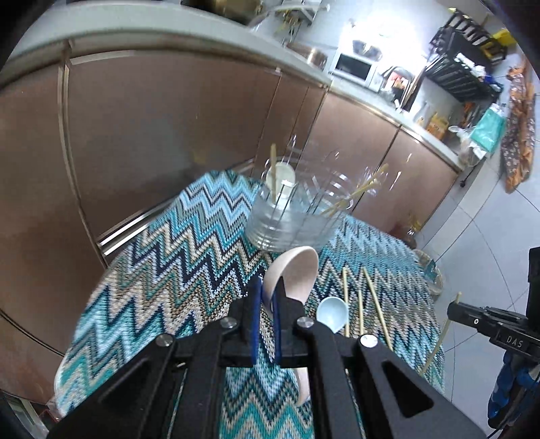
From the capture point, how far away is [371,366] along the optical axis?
49mm

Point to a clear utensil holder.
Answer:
[294,220]

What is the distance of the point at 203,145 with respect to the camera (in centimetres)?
42.0

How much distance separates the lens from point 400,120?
822mm

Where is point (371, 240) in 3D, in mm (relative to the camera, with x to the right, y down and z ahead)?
(253, 33, 456)

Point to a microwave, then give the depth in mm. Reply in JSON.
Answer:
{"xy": [354, 66], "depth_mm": 1122}

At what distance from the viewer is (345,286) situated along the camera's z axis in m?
0.323

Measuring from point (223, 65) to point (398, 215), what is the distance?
122.0 cm

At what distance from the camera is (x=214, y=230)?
33.9 centimetres

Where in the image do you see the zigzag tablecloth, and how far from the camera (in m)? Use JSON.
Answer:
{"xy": [176, 257], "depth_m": 0.277}

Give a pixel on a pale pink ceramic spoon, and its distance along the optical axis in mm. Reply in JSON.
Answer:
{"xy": [297, 270], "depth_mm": 134}

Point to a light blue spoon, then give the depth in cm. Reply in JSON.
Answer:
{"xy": [332, 314], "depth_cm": 26.3}

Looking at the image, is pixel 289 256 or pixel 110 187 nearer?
pixel 289 256

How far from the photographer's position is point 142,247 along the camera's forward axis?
0.265 meters

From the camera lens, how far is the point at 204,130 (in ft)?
1.291

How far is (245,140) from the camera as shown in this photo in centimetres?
56.9

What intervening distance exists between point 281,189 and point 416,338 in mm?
362

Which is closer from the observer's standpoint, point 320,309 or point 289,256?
point 289,256

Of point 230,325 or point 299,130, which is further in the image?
point 299,130

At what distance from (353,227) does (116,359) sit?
0.516 m

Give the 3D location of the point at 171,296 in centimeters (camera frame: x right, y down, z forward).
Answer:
(-12.1, 8.8, 23.1)

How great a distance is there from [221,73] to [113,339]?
47.0 cm
